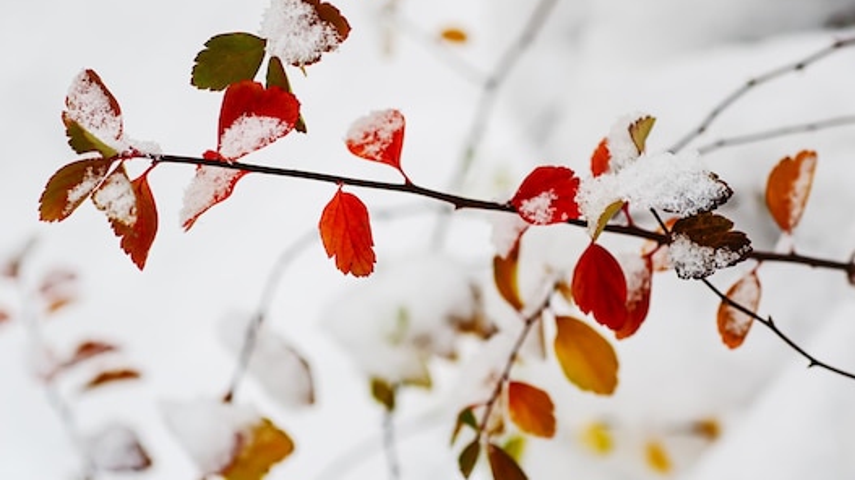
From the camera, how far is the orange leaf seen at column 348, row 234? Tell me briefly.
About 27.5 cm.
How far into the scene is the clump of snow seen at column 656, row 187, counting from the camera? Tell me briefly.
Close to 27.1 cm.
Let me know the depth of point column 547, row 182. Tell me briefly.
Estimated at 28.4 cm.
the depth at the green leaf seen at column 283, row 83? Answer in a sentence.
The depth is 28.0 cm.
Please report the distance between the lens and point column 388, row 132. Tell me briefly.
Around 29.4 cm.
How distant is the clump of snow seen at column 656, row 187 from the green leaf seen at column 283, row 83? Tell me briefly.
Estimated: 9.5 cm.
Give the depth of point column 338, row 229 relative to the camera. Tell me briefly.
Approximately 27.5 cm.
